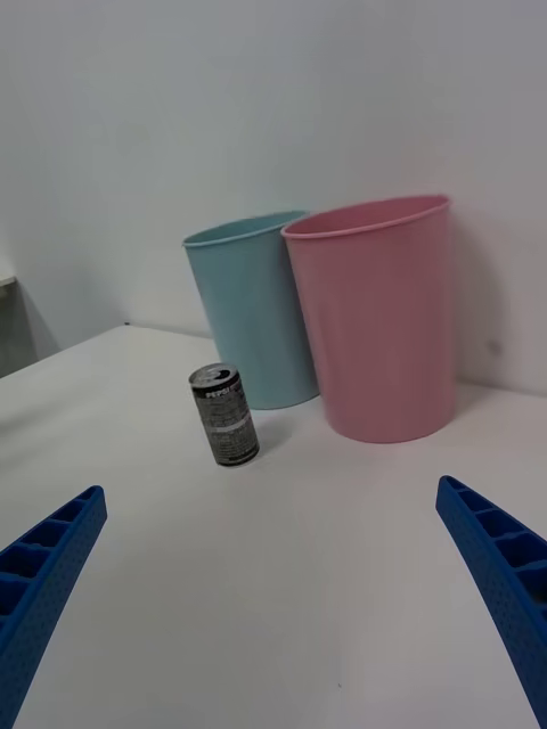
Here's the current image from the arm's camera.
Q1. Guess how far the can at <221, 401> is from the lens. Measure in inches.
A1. The depth is 17.8 inches.

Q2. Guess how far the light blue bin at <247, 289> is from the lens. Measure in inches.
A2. The depth is 20.0 inches.

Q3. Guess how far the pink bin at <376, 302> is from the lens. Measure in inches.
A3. The depth is 15.4 inches.

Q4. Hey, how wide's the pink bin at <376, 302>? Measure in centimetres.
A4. Probably around 13.8 centimetres.

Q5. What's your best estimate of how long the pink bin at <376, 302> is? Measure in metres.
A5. close to 0.259 metres

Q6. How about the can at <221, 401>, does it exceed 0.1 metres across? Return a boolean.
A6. false

